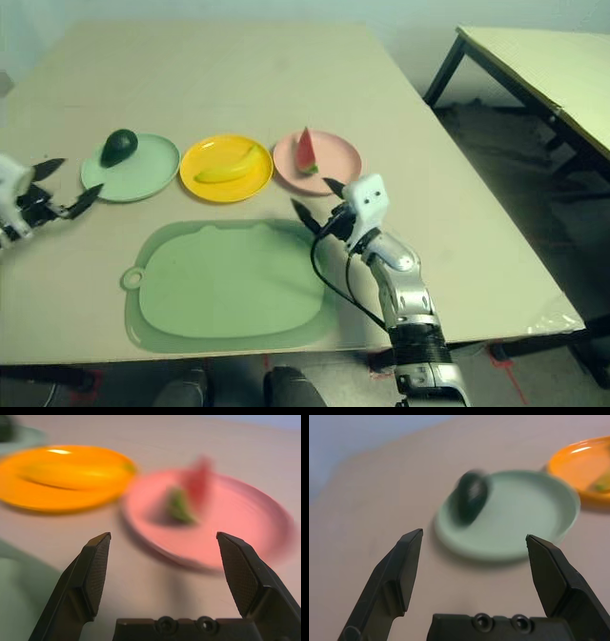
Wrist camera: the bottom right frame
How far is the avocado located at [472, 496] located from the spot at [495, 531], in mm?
About 62 mm
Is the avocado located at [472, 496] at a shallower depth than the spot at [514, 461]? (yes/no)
Yes
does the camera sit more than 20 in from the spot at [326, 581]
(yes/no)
No
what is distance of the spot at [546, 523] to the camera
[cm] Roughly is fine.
About 24 cm
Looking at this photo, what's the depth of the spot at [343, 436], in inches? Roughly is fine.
About 22 in
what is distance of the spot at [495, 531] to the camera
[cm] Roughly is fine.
About 26 cm
